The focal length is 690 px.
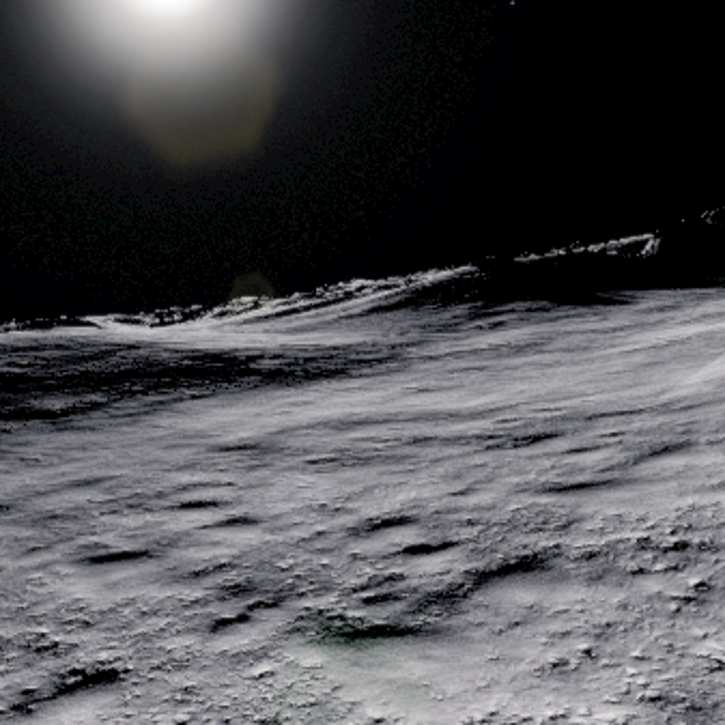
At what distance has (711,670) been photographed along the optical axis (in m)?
4.68

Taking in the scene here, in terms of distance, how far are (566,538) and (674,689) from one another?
8.71 feet

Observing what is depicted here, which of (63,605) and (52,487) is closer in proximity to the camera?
(63,605)

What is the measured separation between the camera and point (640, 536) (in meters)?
6.90

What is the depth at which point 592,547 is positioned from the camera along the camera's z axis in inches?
268

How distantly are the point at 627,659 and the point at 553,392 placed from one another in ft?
34.9

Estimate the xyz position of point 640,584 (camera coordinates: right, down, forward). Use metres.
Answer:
(2.23, 1.85, 5.96)

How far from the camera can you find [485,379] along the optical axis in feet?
58.8

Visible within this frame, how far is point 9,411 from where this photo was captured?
732 inches

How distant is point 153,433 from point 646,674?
41.6 feet

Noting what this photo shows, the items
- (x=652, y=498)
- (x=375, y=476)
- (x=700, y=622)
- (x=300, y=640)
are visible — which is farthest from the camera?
(x=375, y=476)

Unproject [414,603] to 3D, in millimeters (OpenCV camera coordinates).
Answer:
(424, 2175, 6202)

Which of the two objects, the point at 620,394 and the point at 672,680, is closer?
the point at 672,680

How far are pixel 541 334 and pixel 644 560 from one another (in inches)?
767

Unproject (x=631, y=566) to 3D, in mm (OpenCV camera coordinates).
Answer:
(2283, 1801, 6294)

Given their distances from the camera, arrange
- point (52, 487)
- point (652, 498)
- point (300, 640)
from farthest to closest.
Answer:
point (52, 487) → point (652, 498) → point (300, 640)

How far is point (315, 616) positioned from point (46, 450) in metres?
10.9

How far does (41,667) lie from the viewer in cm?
561

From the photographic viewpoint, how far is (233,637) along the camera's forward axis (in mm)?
5883

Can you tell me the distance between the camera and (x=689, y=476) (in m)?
8.52

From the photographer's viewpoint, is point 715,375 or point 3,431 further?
point 3,431

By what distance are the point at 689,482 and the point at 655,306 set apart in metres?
22.6

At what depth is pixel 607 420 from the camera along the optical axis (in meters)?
12.3
